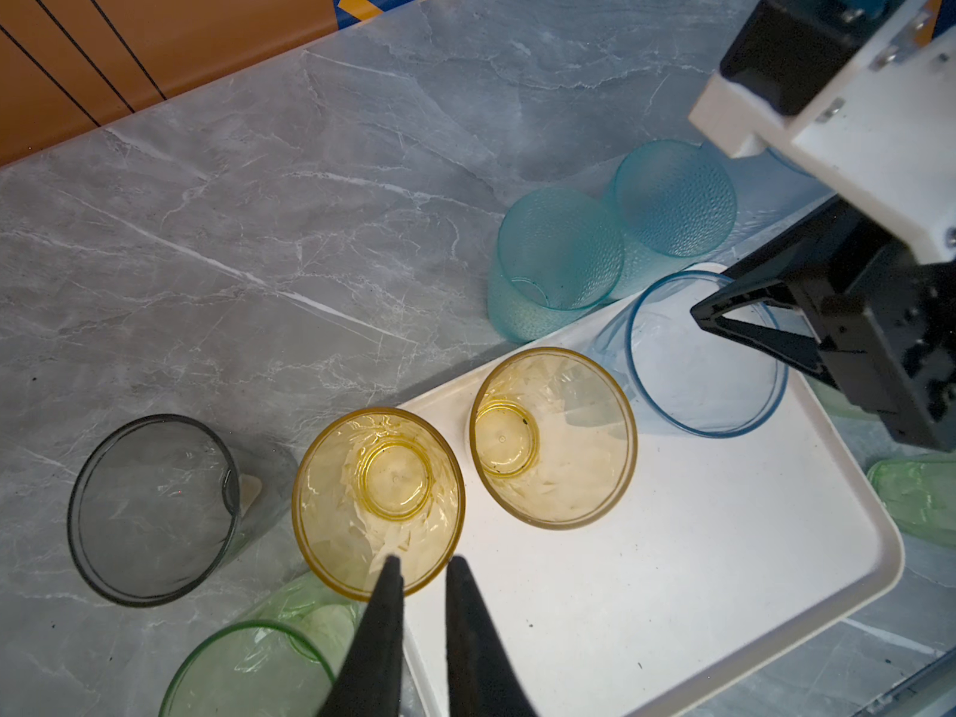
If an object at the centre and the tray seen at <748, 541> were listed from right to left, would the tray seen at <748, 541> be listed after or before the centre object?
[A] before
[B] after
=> [A] before
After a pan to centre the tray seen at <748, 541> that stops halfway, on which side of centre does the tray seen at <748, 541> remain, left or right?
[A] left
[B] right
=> [B] right
